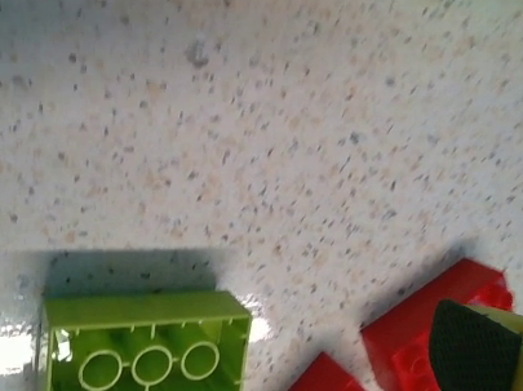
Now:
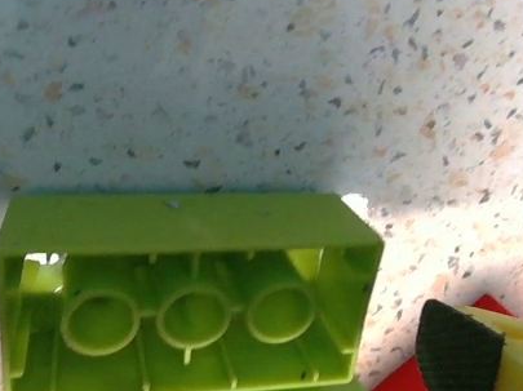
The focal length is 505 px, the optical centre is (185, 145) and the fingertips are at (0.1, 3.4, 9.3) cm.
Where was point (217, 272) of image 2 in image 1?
[163, 337]
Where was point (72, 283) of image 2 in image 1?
[85, 347]
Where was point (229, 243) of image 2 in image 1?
[170, 319]
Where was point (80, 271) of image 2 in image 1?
[90, 339]
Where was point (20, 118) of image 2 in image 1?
[50, 252]
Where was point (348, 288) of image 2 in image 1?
[235, 344]
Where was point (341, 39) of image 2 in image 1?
[226, 203]
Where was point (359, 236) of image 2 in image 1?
[240, 313]
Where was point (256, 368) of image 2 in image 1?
out of view
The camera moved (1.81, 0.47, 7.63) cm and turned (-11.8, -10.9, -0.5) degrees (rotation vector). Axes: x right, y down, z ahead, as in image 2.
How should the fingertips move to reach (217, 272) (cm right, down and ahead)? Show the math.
Same point in image 1: (163, 337)
Lens distortion: small
Without the rotation = (163, 337) rotated by (11.8, 10.9, 0.5) degrees = (257, 226)
Shift in y = 226 - 272 = -46 px
Pixels from centre = 226 - 145 = 81 px
Depth = (focal length * move down - pixels from centre * move ahead) / shift = (505 * 0.47 - 81 * 7.63) / (-46) = (237.35 - 618.03) / (-46) = -380.68 / (-46) = 8.3 cm
Right of the camera = (x - centre x) * depth / focal length = (217 - 185) * 8.3 / 505 = 0.5 cm
Down from the camera = (y - centre y) * depth / focal length = (272 - 145) * 8.3 / 505 = 2.1 cm
Offset = (right, down, depth) - fingertips = (0.5, 2.1, 8.3) - (0.1, 3.4, 9.3) = (0.4, -1.3, -1.0) cm
Is that point where the fingertips would close? maybe
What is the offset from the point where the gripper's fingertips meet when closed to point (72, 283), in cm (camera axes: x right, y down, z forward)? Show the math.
Same point in image 1: (85, 347)
Lens distortion: small
Without the rotation = (85, 347) rotated by (11.8, 10.9, 0.5) degrees = (184, 231)
Shift in x = 184 - 72 = 112 px
Pixels from centre = 184 - 185 = -1 px
Depth = (focal length * move right - pixels from centre * move ahead) / shift = (505 * 1.81 - (-1) * 7.63) / 112 = (914.05 - (-7.63)) / 112 = 921.68 / 112 = 8.2 cm
Right of the camera = (x - centre x) * depth / focal length = (72 - 185) * 8.2 / 505 = -1.8 cm
Down from the camera = (y - centre y) * depth / focal length = (283 - 145) * 8.2 / 505 = 2.2 cm
Offset = (right, down, depth) - fingertips = (-1.8, 2.2, 8.2) - (0.1, 3.4, 9.3) = (-1.9, -1.2, -1.1) cm
Is that point where the fingertips would close? maybe
